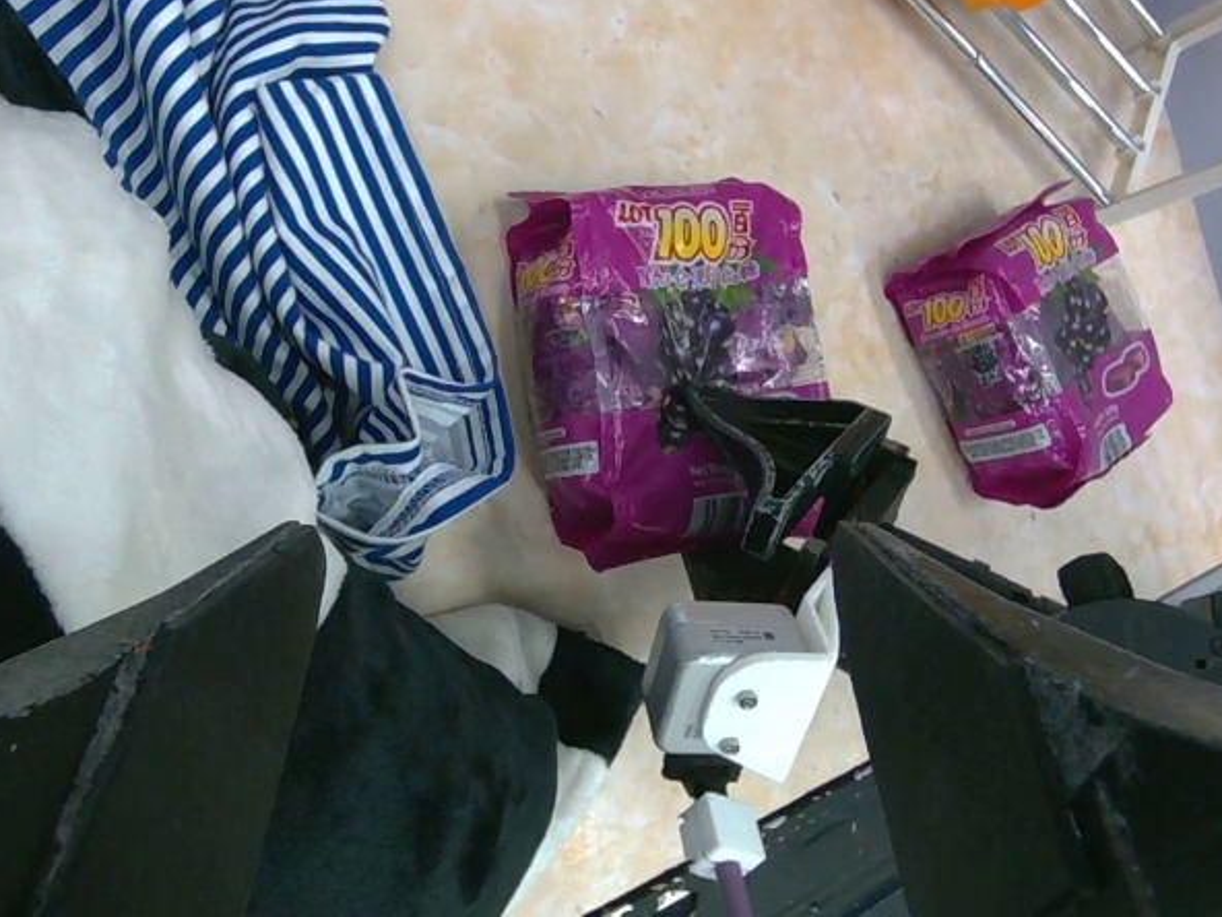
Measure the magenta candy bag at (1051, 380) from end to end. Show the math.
Physical size ~ 14.6 cm
Opposite edges: (985, 234), (1095, 477)
Size in pixels = sqrt((1095 - 985)**2 + (477 - 234)**2) = 267 px
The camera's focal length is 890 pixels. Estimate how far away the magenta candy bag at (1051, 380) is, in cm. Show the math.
Depth = focal length * physical size / size in pixels = 890 * 14.6 / 267 = 48.7 cm
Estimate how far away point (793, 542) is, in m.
0.398
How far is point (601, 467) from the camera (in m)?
0.360
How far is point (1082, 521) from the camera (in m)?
0.575
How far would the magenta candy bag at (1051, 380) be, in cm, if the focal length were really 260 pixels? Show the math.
Depth = focal length * physical size / size in pixels = 260 * 14.6 / 267 = 14.2 cm
